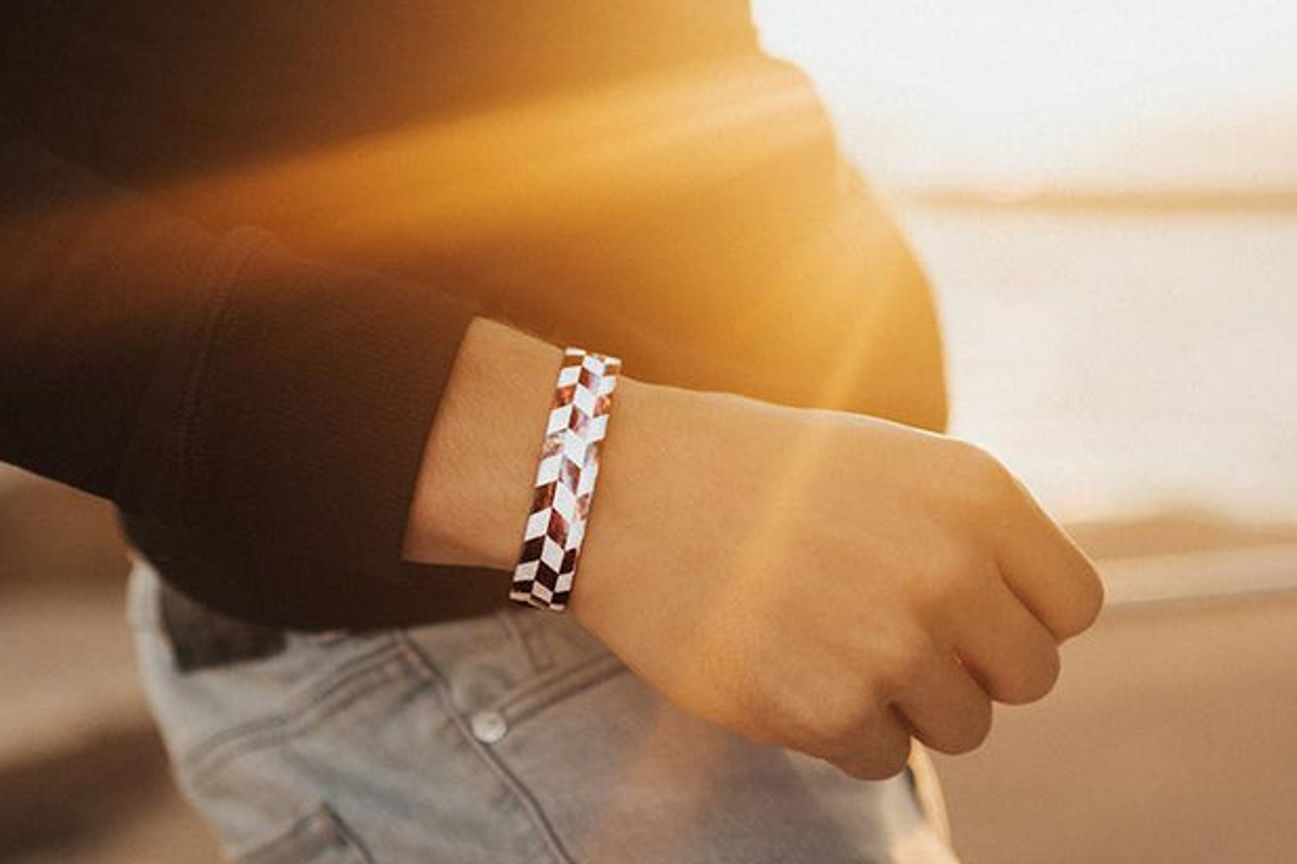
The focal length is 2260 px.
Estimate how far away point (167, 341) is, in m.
0.52
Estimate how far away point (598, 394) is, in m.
0.54
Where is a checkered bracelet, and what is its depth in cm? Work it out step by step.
Location: (566, 478)
Edge pixels: (537, 606), (593, 352)
Size in pixels = √((593 - 537)² + (606 - 352)²) = 260 px
Actual size ≈ 6.2 cm
Depth = focal length × actual size / size in pixels = 2260 × 6.2 / 260 = 53.9 cm
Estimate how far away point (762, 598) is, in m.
0.52
